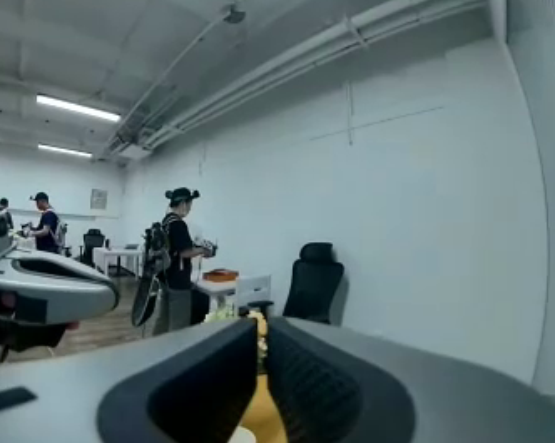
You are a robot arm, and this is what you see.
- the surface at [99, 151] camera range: 4.95 metres
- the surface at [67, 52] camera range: 2.51 metres
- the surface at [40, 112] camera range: 3.78 metres
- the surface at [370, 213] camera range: 2.02 metres
